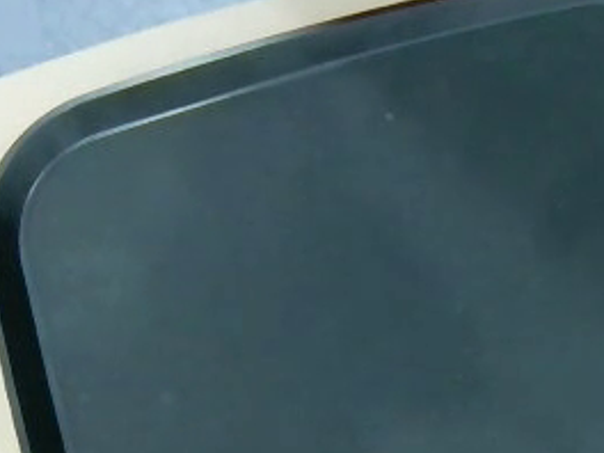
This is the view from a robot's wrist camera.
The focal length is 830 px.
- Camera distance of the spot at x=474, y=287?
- 31.9 cm
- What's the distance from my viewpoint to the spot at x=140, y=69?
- 36.1 cm
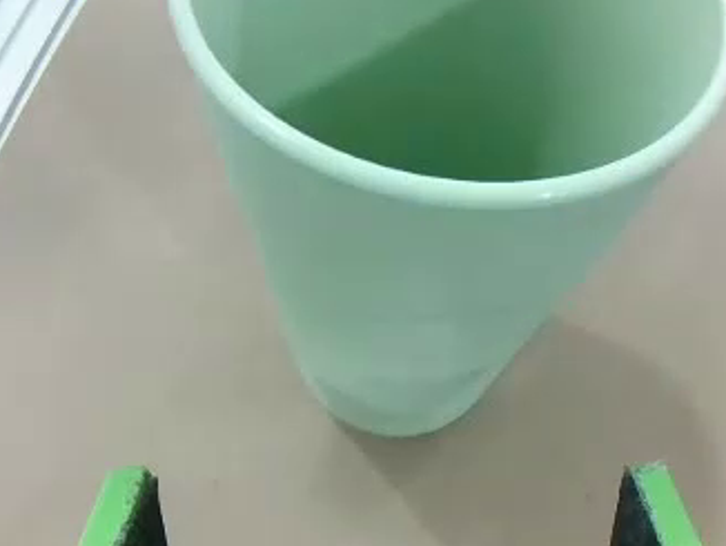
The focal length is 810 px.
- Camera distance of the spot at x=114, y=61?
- 31.1 cm
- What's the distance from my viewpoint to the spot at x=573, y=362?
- 25.9 cm
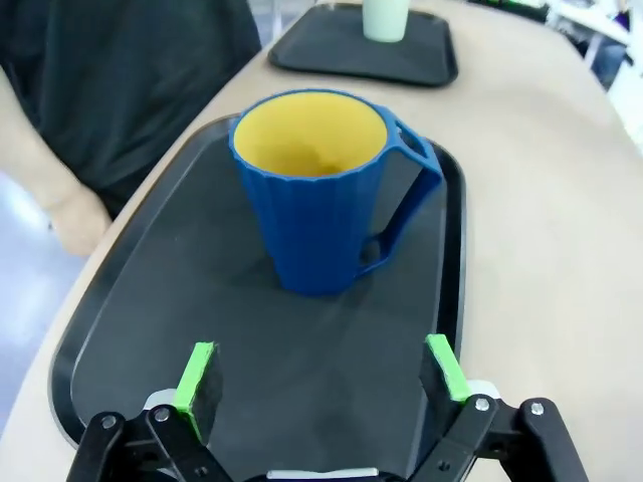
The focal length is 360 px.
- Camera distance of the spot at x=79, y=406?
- 19.4 cm
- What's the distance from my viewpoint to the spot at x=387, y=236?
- 23.9 cm
